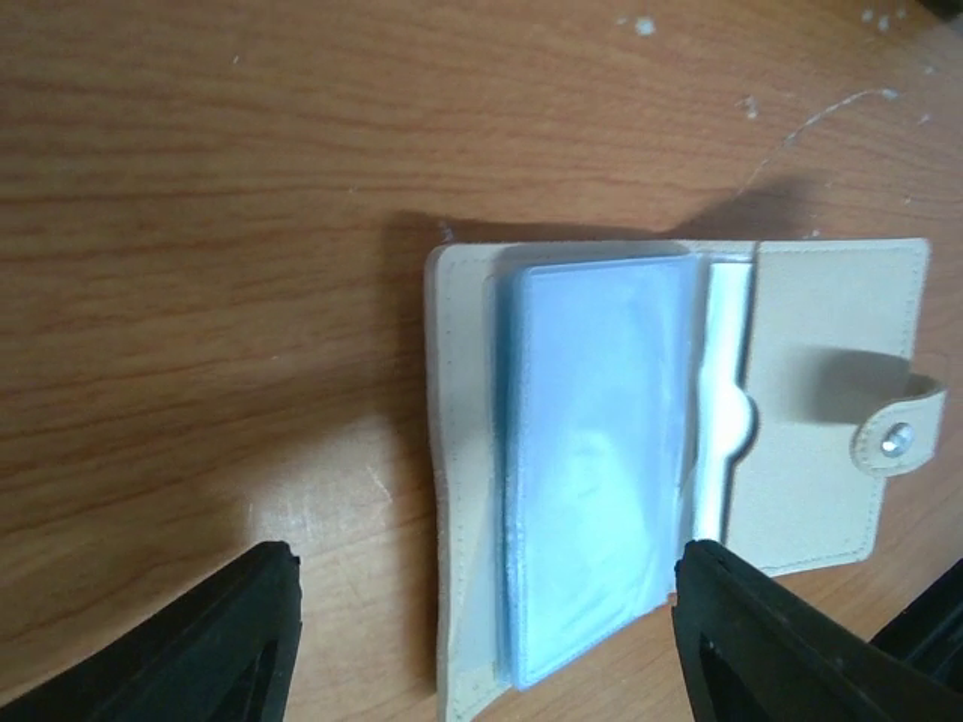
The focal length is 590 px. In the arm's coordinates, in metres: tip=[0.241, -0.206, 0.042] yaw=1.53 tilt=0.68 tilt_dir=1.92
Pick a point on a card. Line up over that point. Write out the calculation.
Card: at (595, 467)
Going straight down, the gripper lands at: (392, 511)
Gap right in the image ≈ 0.042 m
Gap up in the image ≈ 0.004 m
Image right, in the arm's axes = (cos(yaw), sin(yaw)) = (cos(1.53), sin(1.53)) = (0.041, 0.999)
Image up, in the arm's axes = (-sin(yaw), cos(yaw)) = (-0.999, 0.041)
Move = gap right * image right + gap up * image up = 0.042 * (0.041, 0.999) + 0.004 * (-0.999, 0.041) = (-0.002, 0.042) m
Goal = tip + move = (0.241, -0.206) + (-0.002, 0.042) = (0.239, -0.164) m
Distance to move = sqrt((-0.002)^2 + 0.042^2) = 0.042 m
Lined up to begin with (within 0.02 m)? 0.042 >= 0.02, so no
